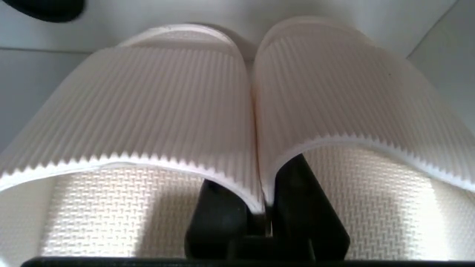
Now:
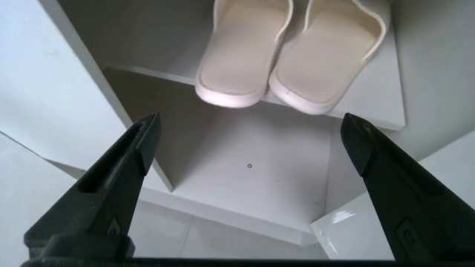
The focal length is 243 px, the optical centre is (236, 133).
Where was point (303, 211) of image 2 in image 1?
out of view
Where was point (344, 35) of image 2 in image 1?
[384, 214]
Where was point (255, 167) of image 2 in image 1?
out of view
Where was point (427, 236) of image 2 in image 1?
on the gripper
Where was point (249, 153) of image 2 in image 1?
out of view
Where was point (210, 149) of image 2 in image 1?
out of view
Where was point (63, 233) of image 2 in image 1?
on the gripper
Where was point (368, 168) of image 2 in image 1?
on the gripper
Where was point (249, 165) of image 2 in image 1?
out of view
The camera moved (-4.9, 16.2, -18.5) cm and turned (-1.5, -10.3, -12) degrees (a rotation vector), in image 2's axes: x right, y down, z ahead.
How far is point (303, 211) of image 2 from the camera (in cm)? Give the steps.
In image 1: out of view, so can't triangulate
Depth by eye ≈ 43.7 cm
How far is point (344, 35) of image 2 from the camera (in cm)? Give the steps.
In image 1: (384, 214)
Lens distortion: small
Without the rotation = (384, 214) rotated by (1.5, 10.3, 12) degrees = (426, 255)
Parallax in y = 255 - 35 = 220 px
Pixels from centre = 255 - 133 = 122 px
Depth = (focal length * move down - pixels from centre * move ahead) / parallax = (243 * 16.2 - 122 * (-18.5)) / 220 = (3936.6 - (-2257)) / 220 = 6193.6 / 220 = 28.2 cm
